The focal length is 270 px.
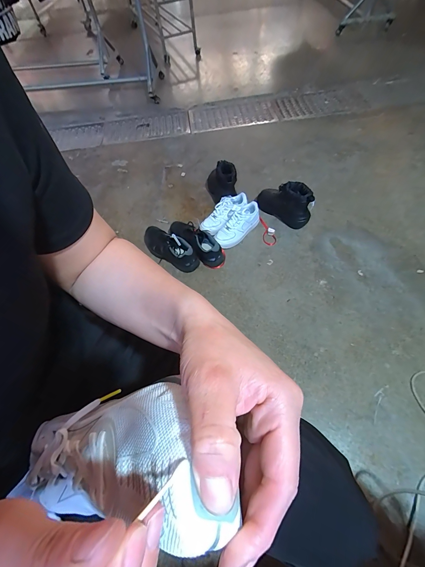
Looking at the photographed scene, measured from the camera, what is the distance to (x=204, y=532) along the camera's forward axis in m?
0.127

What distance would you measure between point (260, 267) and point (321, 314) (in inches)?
12.24

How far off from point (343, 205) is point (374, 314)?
0.590 m

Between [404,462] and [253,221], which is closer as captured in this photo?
[404,462]

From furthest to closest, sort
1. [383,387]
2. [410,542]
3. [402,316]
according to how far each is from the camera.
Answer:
[402,316] > [383,387] > [410,542]

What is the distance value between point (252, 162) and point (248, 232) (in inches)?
23.43

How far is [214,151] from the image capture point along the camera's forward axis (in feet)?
5.388

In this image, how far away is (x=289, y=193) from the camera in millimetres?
1154

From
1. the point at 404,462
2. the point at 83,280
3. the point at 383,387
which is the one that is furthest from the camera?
the point at 383,387

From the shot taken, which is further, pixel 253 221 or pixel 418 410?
pixel 253 221

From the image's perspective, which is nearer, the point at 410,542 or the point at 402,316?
the point at 410,542

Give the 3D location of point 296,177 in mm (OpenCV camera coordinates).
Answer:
(436, -551, 1383)

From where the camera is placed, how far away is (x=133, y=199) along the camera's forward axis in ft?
4.733

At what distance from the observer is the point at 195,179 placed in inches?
58.62

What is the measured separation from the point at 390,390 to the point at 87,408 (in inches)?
36.84

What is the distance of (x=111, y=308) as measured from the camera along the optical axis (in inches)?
11.01

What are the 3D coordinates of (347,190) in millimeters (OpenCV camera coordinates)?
(701, -484, 1379)

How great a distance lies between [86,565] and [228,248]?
113.8 centimetres

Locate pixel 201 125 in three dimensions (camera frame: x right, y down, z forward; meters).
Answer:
(-0.072, -1.063, 1.794)

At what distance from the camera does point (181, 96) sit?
7.334ft

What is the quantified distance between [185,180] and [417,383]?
136.1 cm

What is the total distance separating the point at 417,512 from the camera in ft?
2.265

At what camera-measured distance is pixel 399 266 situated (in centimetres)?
109.3
